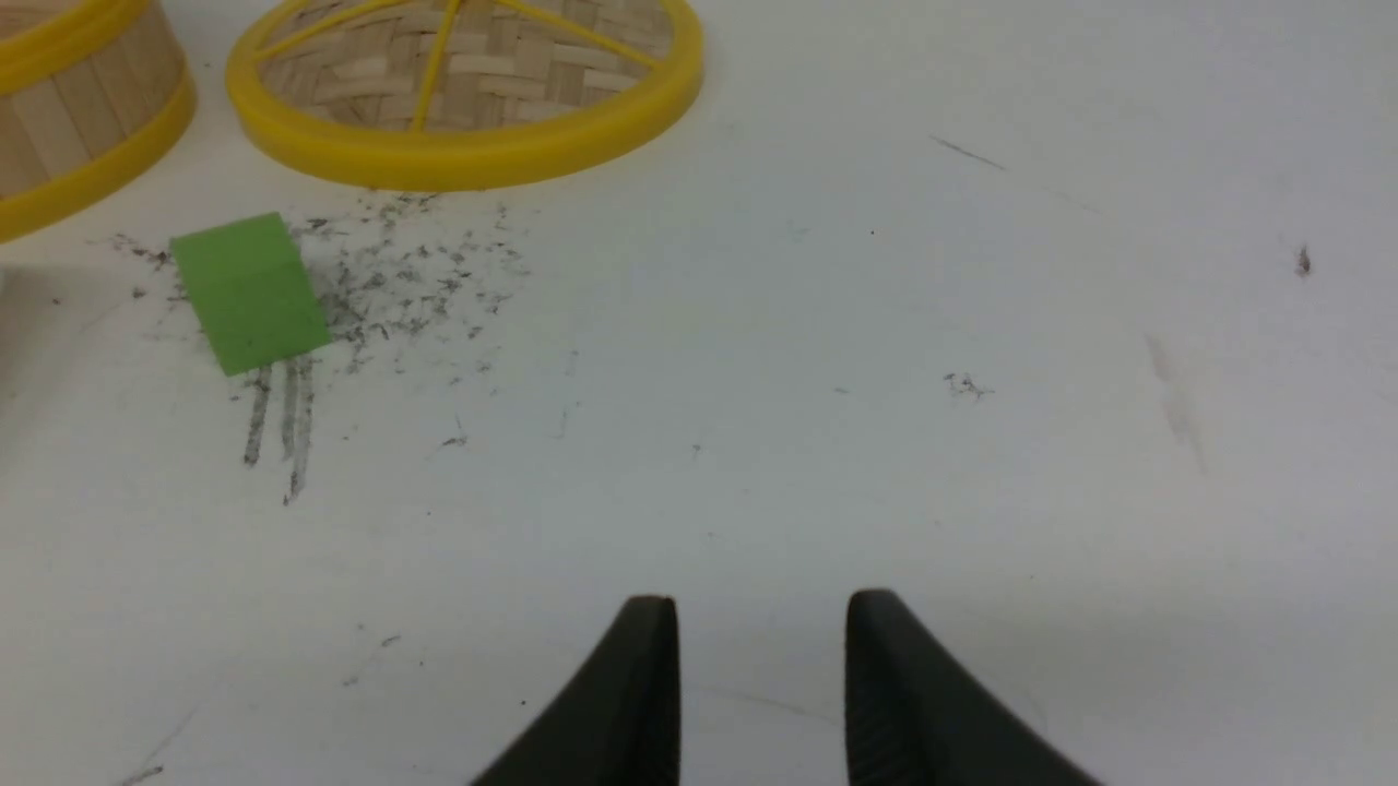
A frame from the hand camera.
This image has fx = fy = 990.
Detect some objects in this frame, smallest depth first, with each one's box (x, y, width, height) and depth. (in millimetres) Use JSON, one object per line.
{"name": "green square block", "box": [171, 213, 161, 163], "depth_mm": 316}
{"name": "yellow bamboo basket", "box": [0, 0, 196, 241], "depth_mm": 398}
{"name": "yellow woven bamboo lid", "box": [227, 0, 475, 191], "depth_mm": 428}

